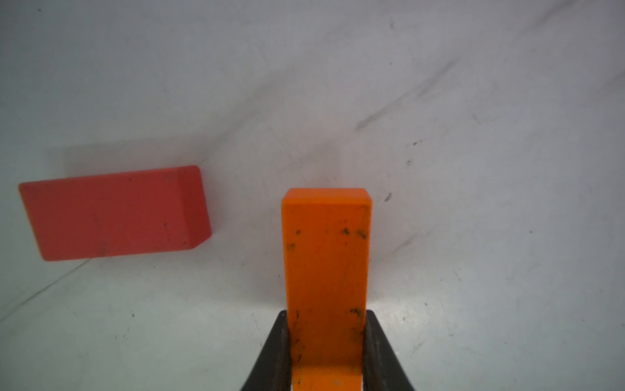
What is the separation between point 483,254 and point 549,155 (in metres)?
0.044

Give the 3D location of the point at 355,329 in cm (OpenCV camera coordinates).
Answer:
(1.1, 4.4, 7.8)

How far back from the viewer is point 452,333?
4.06 inches

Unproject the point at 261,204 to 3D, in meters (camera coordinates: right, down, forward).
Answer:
(-0.025, 0.003, 0.090)

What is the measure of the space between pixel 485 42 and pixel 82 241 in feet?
0.523

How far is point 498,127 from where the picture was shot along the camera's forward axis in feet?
0.277

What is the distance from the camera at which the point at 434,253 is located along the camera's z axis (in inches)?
3.75

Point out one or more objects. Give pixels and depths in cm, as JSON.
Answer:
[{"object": "red block", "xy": [115, 213], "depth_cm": 7.7}, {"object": "small orange block", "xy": [326, 264], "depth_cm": 7.2}]

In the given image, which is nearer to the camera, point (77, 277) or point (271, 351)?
point (271, 351)

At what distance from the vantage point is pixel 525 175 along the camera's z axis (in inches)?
3.47

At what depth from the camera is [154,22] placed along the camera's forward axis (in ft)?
0.255

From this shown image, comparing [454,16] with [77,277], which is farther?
[77,277]

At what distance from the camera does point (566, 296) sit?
99 mm

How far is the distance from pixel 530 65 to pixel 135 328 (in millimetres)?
194

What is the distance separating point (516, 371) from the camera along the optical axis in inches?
4.21

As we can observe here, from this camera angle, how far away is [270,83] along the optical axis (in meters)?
0.082

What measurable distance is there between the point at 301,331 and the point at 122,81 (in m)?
0.108
